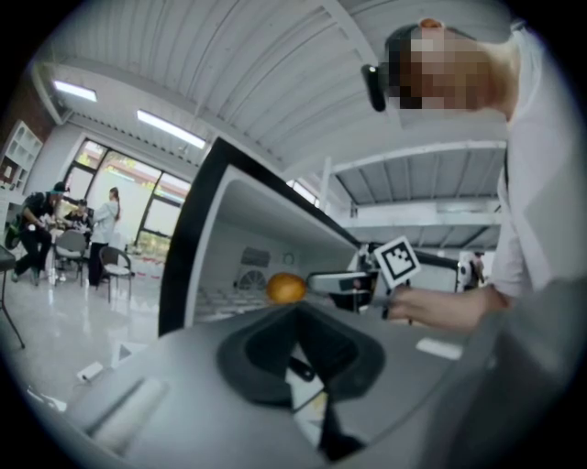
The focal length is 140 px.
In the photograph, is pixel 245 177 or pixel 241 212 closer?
pixel 245 177

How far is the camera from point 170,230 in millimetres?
2579

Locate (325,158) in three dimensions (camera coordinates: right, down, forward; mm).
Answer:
(438, -1102, 1828)

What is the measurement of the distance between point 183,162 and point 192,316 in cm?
397.4

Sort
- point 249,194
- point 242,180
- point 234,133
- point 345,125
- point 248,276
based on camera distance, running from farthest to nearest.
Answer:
point 234,133 > point 345,125 > point 248,276 > point 249,194 > point 242,180

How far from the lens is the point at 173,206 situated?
2.60 m

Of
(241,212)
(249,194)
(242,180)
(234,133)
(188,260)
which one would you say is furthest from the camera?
(234,133)

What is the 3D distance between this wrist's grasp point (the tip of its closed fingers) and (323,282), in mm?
112

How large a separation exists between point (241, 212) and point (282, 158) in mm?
2478

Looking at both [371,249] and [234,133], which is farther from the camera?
[234,133]

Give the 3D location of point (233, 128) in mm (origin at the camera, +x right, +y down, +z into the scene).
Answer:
(-925, -1604, 1678)

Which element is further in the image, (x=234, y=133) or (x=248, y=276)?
(x=234, y=133)

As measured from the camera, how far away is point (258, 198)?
0.524 feet

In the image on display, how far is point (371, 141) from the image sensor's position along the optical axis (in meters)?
1.36

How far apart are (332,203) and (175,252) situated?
503.7 centimetres

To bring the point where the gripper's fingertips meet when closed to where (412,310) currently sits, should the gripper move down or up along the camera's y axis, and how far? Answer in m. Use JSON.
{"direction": "down", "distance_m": 0.074}

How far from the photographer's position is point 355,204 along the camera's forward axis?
134.8 cm

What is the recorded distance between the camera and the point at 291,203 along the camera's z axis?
0.17 m

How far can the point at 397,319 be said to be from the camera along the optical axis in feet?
0.62

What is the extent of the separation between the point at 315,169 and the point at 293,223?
216.5 cm

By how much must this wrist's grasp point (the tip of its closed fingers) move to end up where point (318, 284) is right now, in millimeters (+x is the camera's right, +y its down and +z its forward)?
(31, 27, 104)

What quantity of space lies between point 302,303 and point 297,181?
5.03m

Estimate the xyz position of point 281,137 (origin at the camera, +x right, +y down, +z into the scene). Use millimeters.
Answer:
(-209, -1482, 1846)

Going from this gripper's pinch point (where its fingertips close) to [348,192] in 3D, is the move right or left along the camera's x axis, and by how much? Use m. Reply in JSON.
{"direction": "right", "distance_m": 0.475}

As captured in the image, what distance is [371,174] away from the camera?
2.884ft

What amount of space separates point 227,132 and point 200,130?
0.66m

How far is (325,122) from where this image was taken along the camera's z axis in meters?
1.46
